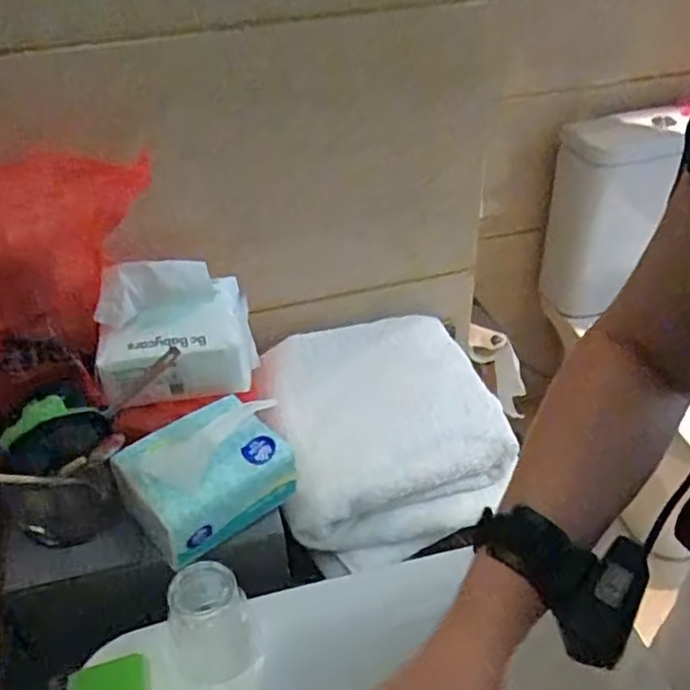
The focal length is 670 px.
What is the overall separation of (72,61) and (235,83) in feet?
0.47

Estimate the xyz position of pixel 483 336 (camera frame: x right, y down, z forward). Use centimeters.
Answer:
(19.8, -1.2, 95.8)

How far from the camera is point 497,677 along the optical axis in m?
0.34

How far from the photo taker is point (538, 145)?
1357 mm

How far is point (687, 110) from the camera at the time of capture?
126.9 cm

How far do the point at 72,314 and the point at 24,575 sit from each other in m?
0.22

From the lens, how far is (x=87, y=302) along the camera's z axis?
0.60 meters

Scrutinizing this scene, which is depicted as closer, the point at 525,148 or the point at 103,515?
the point at 103,515

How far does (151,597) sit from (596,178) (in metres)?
1.04

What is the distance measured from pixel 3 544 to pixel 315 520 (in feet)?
0.85

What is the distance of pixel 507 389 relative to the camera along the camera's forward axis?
983 mm

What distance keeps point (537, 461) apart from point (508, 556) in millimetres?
68

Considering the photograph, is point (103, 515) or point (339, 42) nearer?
point (103, 515)

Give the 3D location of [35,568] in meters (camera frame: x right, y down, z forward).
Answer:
(-0.249, 0.180, 0.541)

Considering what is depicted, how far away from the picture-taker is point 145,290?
0.58 meters

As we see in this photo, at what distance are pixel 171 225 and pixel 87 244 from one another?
123mm

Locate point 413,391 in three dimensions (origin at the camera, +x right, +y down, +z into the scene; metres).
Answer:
(0.074, 0.051, 0.726)

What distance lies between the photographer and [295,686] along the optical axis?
0.51 m

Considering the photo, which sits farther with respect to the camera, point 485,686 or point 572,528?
point 572,528

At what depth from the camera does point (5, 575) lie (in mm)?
530

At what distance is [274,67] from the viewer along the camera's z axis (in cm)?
62.0

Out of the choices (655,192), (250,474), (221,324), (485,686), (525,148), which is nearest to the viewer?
(485,686)

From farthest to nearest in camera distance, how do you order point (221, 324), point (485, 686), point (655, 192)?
1. point (655, 192)
2. point (221, 324)
3. point (485, 686)
